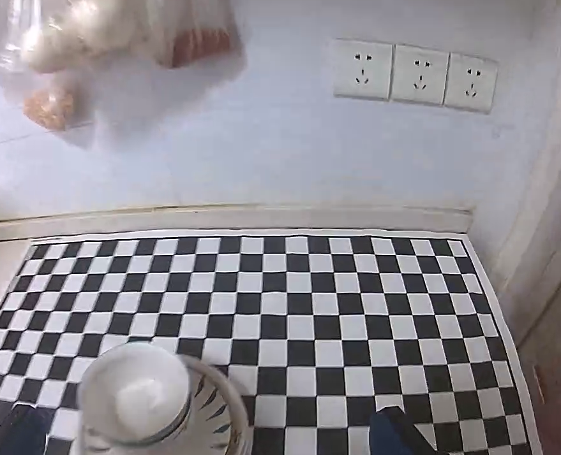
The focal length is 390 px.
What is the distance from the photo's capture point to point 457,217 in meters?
0.670

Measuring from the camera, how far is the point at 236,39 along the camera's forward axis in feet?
1.604

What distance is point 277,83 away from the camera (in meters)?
0.535

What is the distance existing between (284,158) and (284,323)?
25.6 cm

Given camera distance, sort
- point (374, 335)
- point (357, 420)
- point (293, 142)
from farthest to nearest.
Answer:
point (293, 142), point (374, 335), point (357, 420)

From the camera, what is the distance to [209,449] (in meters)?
0.352

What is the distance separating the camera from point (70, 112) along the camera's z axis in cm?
51.9

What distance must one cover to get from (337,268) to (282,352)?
0.571 feet

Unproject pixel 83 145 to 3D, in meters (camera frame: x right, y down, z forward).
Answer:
(-0.317, -0.148, 0.586)

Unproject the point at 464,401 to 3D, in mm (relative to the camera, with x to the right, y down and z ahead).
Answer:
(246, 206, 428)

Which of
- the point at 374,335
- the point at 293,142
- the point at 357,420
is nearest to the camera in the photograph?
the point at 357,420

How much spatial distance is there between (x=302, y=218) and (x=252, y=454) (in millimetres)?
400

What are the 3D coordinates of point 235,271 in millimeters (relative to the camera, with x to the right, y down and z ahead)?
(-69, 67, 596)

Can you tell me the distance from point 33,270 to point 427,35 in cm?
74.2

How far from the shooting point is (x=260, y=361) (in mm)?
473

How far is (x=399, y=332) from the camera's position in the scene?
51.1cm

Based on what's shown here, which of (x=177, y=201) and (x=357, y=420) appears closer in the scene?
(x=357, y=420)

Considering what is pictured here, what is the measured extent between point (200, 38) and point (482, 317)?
1.798 ft

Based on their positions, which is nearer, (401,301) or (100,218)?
(401,301)

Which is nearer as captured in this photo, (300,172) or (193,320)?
(193,320)

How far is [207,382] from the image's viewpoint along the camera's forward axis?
0.409m

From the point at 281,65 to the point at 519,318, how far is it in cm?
58.2

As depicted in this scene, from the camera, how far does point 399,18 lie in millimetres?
464
